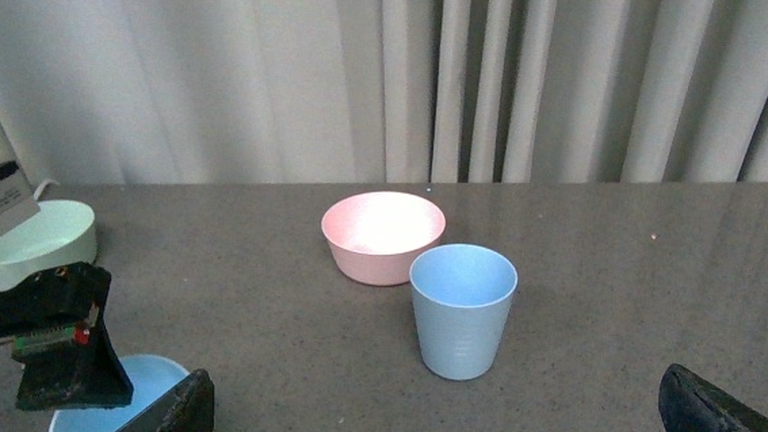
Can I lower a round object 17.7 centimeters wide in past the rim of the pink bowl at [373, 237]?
No.
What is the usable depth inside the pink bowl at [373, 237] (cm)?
4.3
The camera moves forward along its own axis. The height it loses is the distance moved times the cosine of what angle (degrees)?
62
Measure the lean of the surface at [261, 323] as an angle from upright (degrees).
90
